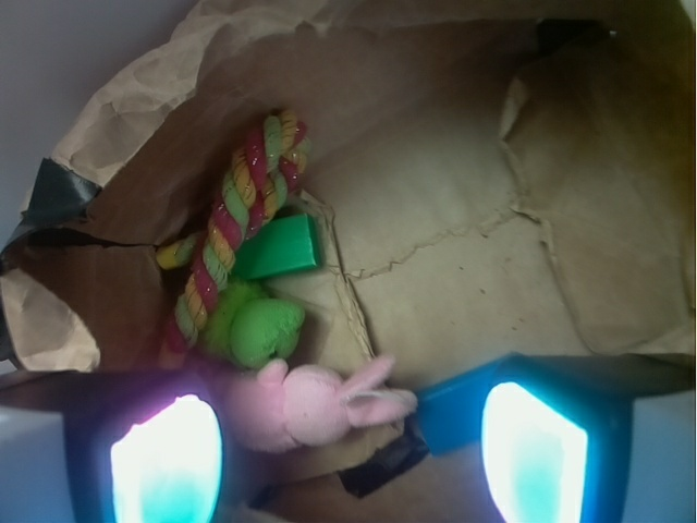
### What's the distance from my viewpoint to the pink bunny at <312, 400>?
162 mm

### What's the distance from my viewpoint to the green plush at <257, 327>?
176 mm

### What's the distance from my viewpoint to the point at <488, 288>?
191 mm

